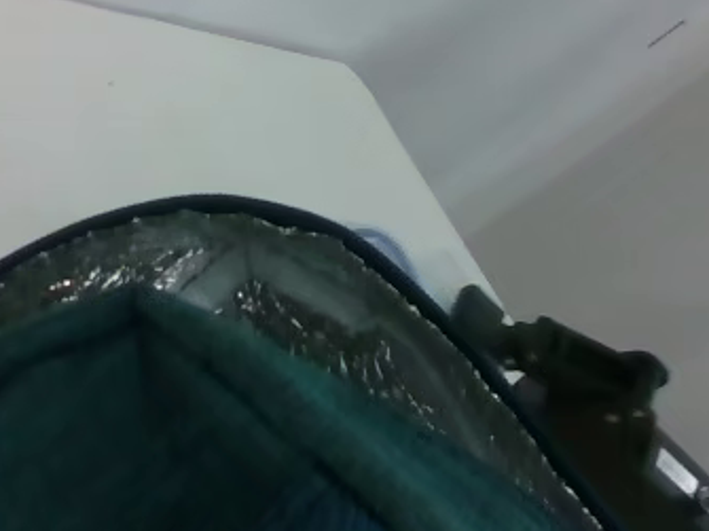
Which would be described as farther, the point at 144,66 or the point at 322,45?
the point at 322,45

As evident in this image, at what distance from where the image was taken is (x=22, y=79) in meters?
0.54

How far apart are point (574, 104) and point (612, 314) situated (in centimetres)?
35.9

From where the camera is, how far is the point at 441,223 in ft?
2.88

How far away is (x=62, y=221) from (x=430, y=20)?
0.44 metres

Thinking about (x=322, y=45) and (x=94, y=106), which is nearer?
(x=94, y=106)

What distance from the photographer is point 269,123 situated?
72.4 centimetres

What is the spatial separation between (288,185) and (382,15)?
18.0cm

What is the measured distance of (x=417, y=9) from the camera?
861 millimetres

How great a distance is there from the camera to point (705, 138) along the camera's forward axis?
5.035ft

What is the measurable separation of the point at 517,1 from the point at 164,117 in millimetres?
406

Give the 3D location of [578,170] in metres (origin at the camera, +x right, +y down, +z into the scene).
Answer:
(0.267, -0.113, 1.583)

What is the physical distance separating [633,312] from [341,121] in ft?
2.80

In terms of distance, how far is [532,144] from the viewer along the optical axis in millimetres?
1376

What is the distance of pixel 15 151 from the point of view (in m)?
0.51

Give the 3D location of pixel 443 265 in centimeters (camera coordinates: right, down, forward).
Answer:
(5.7, 0.0, 83.7)

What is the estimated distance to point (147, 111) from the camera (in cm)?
61.4

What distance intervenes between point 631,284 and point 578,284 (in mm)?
62

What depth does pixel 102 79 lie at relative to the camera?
59.5cm

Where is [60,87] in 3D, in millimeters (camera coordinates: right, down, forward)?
(-128, -77, 560)
